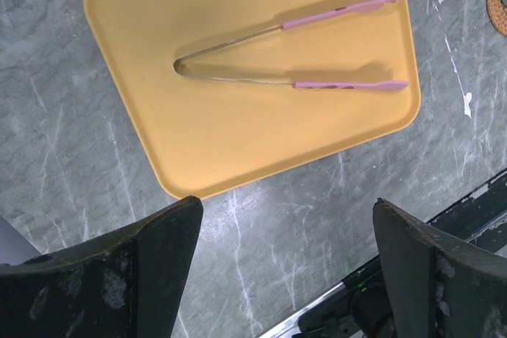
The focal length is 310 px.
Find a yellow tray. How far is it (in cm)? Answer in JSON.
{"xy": [227, 132], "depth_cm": 33.2}
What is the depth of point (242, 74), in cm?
32.1
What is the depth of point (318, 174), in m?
0.375
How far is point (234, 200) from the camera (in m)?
0.354
